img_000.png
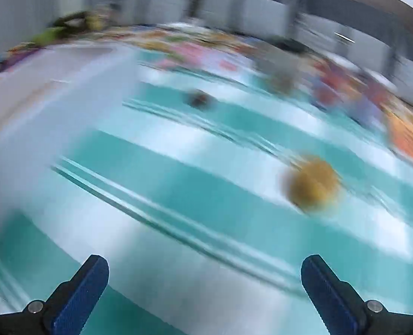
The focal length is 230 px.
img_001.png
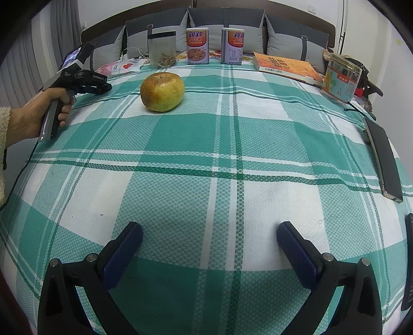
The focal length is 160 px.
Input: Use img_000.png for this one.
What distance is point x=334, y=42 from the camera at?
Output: 926 mm.
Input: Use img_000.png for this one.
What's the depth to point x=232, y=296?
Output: 186 mm.
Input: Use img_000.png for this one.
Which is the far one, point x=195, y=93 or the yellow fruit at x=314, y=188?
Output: Point x=195, y=93.
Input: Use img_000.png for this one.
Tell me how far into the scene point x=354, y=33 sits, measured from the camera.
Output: 855 mm.
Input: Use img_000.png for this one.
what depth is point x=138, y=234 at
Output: 225 mm.
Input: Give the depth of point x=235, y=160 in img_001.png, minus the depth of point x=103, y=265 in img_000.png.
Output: 51 mm.
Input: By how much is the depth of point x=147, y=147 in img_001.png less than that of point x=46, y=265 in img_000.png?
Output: 24 mm.
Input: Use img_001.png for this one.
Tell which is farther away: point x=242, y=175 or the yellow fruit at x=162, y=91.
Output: The yellow fruit at x=162, y=91.
